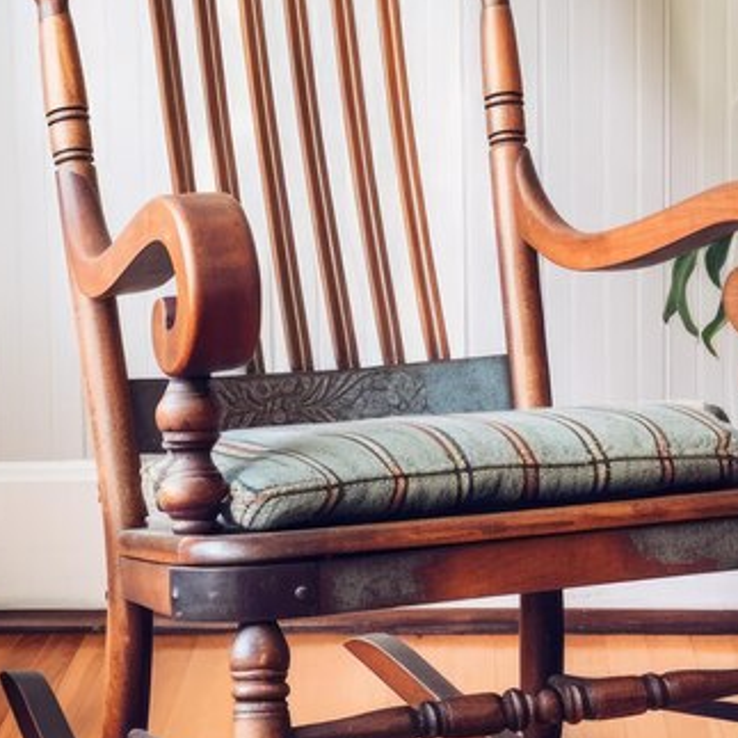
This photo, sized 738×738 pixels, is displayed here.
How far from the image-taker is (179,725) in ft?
6.38

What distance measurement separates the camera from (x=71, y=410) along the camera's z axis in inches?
89.8

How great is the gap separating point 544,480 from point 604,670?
0.86 metres

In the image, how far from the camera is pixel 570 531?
4.27 feet

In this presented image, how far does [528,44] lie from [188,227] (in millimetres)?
1109

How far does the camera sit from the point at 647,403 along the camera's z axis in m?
1.43

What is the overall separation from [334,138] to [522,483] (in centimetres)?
100

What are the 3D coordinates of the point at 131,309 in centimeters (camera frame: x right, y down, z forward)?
(-31, -8, 224)

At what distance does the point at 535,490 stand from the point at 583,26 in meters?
1.03

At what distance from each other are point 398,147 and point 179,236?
585mm

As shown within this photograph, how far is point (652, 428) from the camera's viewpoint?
1.35 m

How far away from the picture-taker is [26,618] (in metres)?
2.28

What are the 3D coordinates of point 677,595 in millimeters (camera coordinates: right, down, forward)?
(414, 304, 2245)

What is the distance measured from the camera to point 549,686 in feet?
4.77

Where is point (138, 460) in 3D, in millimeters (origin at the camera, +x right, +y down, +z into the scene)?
(-198, 78, 1461)

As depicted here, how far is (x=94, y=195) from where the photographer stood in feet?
4.94

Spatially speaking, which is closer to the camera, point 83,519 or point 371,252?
point 371,252

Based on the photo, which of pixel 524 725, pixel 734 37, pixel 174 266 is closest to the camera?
pixel 174 266

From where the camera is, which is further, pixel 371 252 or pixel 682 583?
pixel 682 583

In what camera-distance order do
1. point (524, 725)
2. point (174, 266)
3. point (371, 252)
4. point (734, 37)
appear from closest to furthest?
point (174, 266) < point (524, 725) < point (371, 252) < point (734, 37)

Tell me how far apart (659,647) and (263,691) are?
1038mm

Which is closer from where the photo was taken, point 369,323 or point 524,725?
point 524,725

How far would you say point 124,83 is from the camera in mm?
2205
